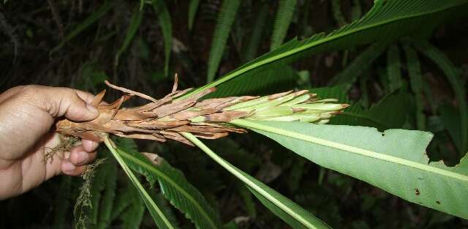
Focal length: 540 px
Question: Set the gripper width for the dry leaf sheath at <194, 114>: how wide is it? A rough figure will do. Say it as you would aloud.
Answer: three centimetres

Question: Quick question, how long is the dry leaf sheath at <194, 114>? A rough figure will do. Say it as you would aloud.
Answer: twenty-four centimetres

